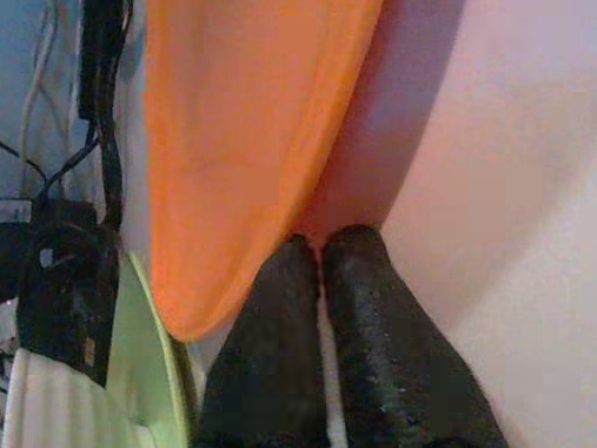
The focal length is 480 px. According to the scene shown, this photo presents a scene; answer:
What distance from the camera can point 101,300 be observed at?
1.254ft

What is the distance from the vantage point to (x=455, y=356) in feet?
0.244

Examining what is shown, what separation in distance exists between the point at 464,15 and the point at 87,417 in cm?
24.6

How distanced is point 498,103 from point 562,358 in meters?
0.039

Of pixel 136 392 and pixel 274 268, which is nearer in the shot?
pixel 274 268

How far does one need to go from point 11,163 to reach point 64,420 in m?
0.420

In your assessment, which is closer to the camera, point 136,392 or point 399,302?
point 399,302

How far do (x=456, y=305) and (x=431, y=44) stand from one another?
4.6 cm

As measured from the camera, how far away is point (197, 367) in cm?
22.0

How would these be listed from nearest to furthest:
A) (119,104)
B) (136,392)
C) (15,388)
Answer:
(15,388)
(136,392)
(119,104)

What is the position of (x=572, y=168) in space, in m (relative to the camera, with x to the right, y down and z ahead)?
(0.037, -0.008, 0.066)

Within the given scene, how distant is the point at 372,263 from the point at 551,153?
34 millimetres

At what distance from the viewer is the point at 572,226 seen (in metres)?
0.068

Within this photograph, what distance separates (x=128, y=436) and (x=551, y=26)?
26.6cm

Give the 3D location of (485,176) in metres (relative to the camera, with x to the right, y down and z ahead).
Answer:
(0.030, -0.008, 0.078)

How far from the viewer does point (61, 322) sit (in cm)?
38.6

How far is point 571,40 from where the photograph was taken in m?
0.066

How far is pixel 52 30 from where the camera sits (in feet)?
1.538

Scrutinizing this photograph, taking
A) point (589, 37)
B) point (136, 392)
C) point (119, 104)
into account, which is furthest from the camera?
point (119, 104)

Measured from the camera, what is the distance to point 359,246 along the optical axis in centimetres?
9.2

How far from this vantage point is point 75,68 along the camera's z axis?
499 millimetres

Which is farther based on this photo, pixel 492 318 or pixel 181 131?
pixel 181 131

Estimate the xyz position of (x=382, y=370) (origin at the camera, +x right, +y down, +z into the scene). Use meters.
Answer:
(0.011, 0.020, 0.066)
